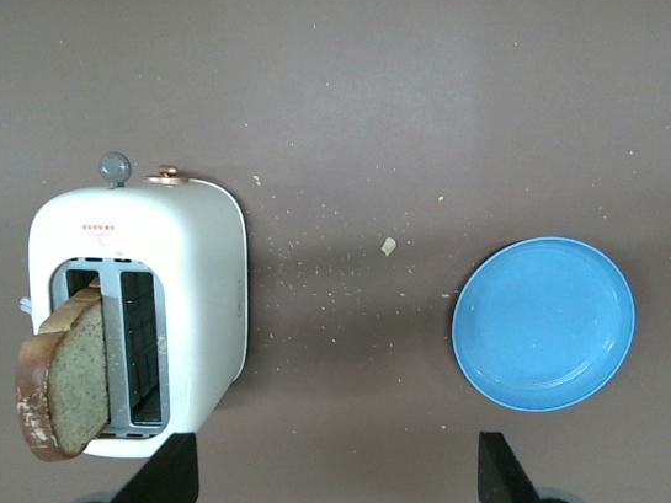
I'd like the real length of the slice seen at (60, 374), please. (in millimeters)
~105 mm
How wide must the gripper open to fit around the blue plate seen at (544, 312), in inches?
~7.8 in
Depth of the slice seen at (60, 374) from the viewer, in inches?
~12.5 in
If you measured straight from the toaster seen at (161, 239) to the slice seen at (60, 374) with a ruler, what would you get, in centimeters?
~11.3 cm
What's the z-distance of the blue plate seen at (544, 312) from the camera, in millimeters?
~530 mm
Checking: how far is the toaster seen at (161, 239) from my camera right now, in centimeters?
~35.6 cm
